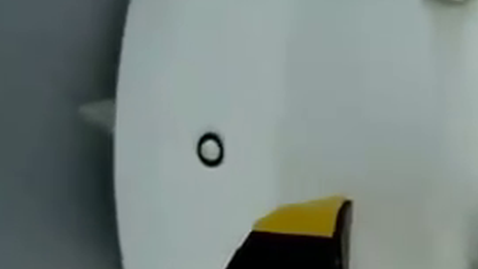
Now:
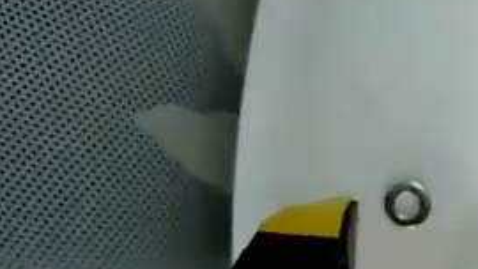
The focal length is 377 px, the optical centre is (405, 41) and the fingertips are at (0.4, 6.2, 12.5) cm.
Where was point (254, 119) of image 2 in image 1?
[134, 118]
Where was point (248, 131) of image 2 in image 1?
[127, 129]
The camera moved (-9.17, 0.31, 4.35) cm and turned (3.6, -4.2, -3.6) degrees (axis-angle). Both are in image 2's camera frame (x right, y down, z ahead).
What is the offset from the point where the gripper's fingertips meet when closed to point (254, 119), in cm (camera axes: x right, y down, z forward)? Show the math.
Match in image 1: (134, 118)
Lens distortion: too large to triangulate
Depth by eye ≈ 15.5 cm
Right of the camera ≈ -6.7 cm
Down from the camera ≈ 3.4 cm
Offset = (right, down, depth) − fingertips = (-6.7, 3.4, 15.5) − (0.4, 6.2, 12.5) = (-7.1, -2.8, 3.0) cm
If I closed now, would that point be between the fingertips? no
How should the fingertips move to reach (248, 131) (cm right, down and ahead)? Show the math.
Match in image 1: (127, 129)
Lens distortion: too large to triangulate
Depth by eye ≈ 15.3 cm
Right of the camera ≈ -6.9 cm
Down from the camera ≈ 4.0 cm
Offset = (right, down, depth) − fingertips = (-6.9, 4.0, 15.3) − (0.4, 6.2, 12.5) = (-7.3, -2.2, 2.8) cm
If I closed now, would that point be between the fingertips? no
